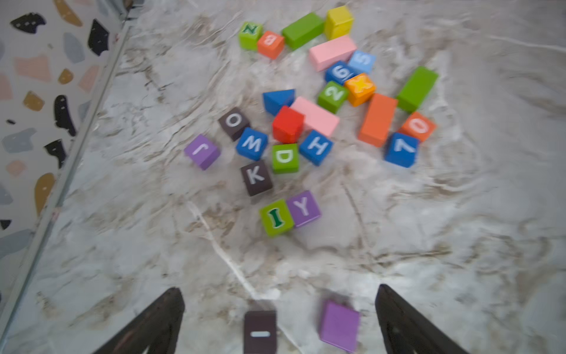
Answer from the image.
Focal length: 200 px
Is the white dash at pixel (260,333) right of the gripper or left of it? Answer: left
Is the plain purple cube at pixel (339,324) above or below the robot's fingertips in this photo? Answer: below
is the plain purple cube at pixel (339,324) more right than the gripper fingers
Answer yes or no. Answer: yes
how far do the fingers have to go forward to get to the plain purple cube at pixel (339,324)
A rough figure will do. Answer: 4cm
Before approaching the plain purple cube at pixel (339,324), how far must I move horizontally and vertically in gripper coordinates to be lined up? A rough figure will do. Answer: 5cm to the right, 9cm down
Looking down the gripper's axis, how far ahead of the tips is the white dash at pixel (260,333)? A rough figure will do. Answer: 4cm
